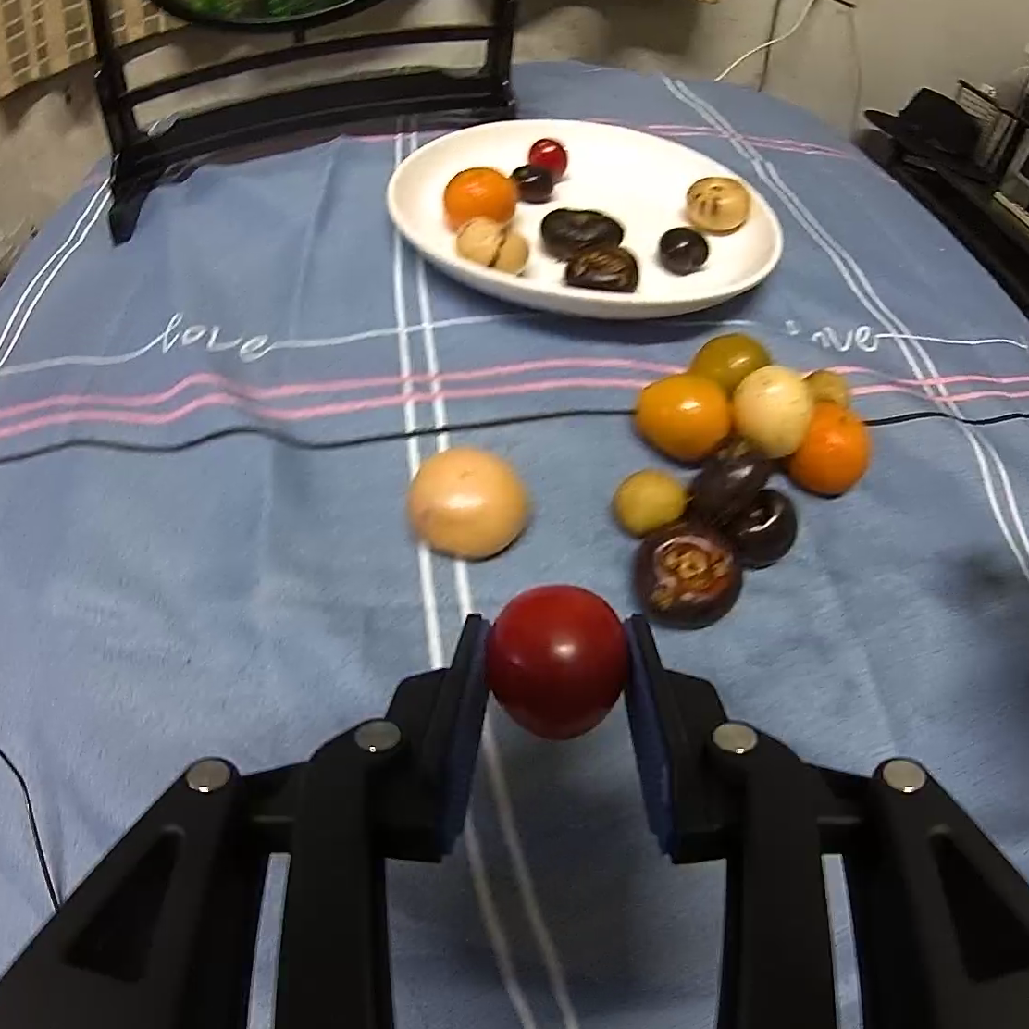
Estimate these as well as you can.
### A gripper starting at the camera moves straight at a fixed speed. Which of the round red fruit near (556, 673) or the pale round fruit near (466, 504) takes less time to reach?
the round red fruit

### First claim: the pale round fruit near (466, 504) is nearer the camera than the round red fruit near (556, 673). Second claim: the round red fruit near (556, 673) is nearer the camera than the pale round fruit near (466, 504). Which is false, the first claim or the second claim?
the first claim

